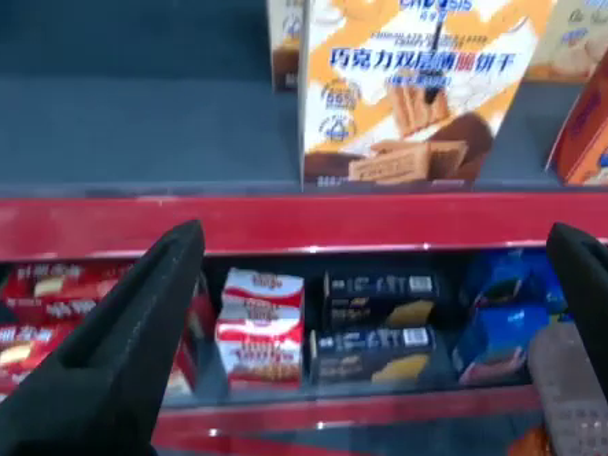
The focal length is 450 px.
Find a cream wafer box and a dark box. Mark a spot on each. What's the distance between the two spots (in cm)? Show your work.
Cream wafer box: at (413, 63), depth ≈ 22.5 cm
Dark box: at (383, 355), depth ≈ 58.1 cm
Difference in the image plane ≈ 23.4 cm
Depth difference = 58.1 - 22.5 = 35.6 cm
Total distance = √(difference in the image plane² + depth difference²) = √(23.4² + 35.6²) = 42.6 cm
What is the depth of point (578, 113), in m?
0.305
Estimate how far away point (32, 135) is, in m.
0.305
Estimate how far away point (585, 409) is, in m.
0.295
